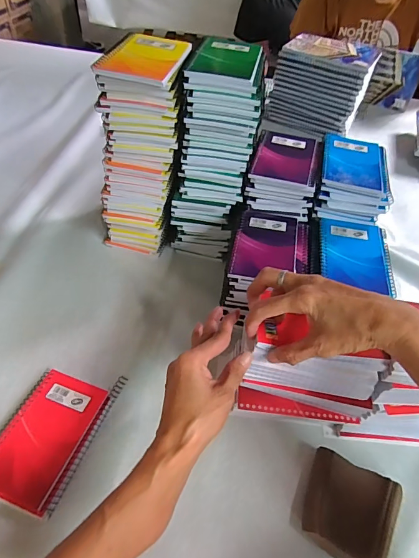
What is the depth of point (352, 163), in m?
0.523
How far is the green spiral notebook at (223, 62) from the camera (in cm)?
45.7
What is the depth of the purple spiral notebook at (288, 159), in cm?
52.7
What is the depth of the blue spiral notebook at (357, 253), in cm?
48.3
